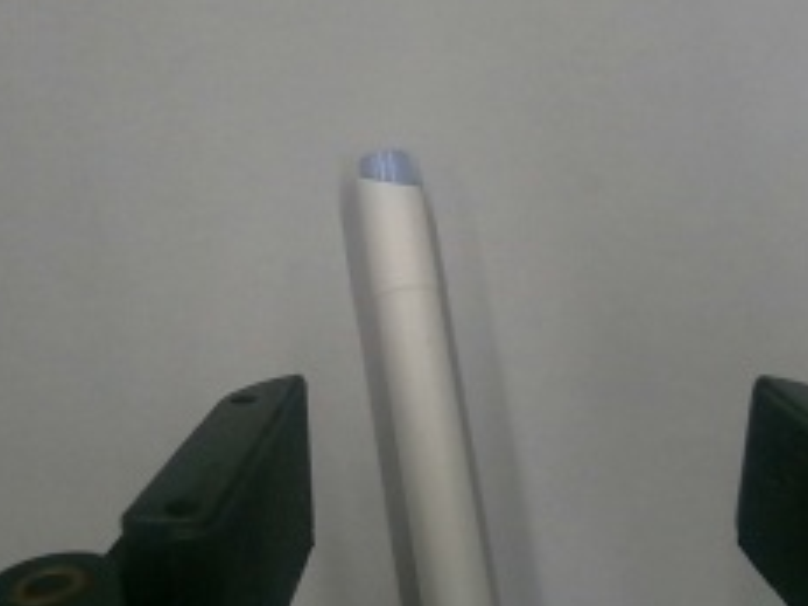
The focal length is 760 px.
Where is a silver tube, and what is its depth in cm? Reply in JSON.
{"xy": [431, 488], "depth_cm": 14.6}
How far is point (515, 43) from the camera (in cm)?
16.6
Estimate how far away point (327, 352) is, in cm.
15.1
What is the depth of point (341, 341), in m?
0.152
